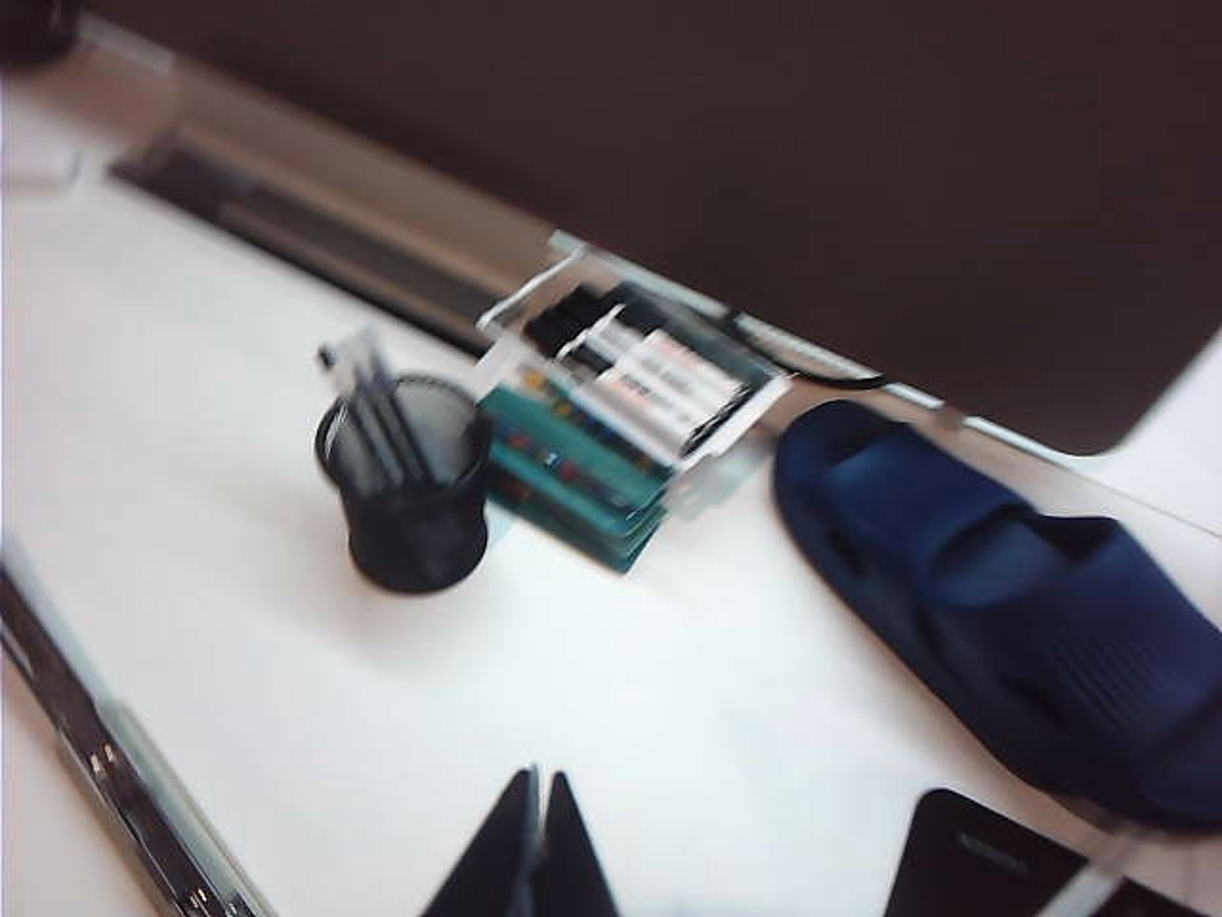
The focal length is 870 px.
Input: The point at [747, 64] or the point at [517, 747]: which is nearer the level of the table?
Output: the point at [517, 747]
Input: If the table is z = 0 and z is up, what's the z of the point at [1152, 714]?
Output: 88 millimetres
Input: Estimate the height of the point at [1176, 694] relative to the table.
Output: 93 millimetres
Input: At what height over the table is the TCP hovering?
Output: 370 millimetres
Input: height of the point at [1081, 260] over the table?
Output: 165 millimetres
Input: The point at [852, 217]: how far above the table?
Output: 136 millimetres
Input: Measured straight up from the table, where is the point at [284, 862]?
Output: 0 millimetres
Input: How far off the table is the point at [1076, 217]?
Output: 189 millimetres
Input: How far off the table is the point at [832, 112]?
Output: 197 millimetres
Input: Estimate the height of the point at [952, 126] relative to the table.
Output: 213 millimetres
